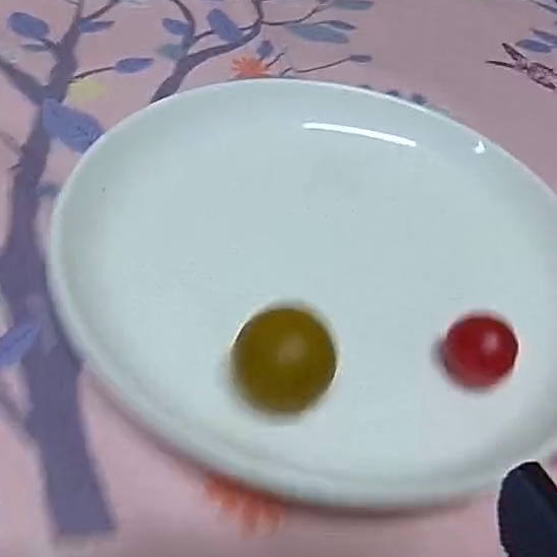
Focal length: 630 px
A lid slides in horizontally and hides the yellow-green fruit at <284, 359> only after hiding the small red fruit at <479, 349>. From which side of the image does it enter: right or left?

Right

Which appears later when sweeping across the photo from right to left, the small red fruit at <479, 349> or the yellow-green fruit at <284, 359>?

The yellow-green fruit

